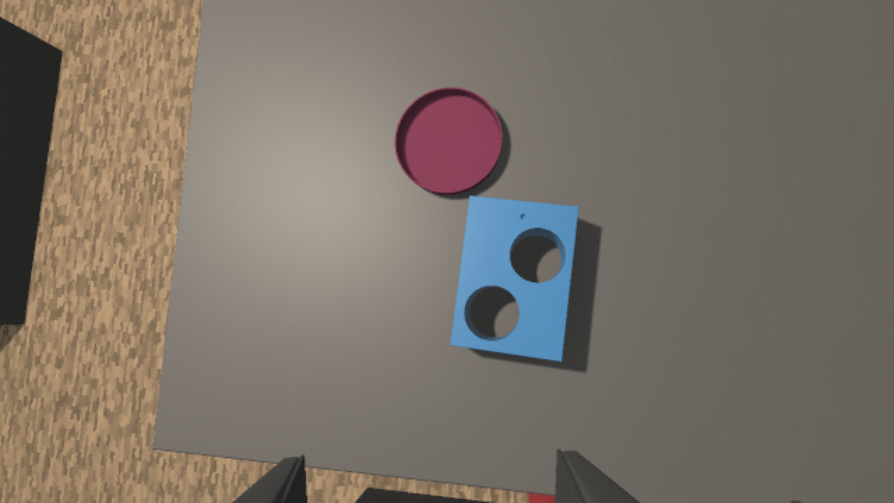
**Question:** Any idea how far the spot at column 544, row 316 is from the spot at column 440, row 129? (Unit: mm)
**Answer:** 207

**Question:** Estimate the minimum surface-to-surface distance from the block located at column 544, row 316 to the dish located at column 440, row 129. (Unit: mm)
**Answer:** 14

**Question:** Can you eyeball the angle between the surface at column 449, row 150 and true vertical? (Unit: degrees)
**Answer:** 90

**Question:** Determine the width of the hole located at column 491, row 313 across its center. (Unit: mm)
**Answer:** 46

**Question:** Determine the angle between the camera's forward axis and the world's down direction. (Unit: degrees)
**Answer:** 10

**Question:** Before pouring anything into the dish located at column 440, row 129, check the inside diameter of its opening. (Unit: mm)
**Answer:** 99

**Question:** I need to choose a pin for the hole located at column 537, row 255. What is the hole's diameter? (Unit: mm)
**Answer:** 46

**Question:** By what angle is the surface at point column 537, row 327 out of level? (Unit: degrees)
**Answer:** 0

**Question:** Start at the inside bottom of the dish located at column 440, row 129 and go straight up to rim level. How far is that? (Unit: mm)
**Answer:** 13

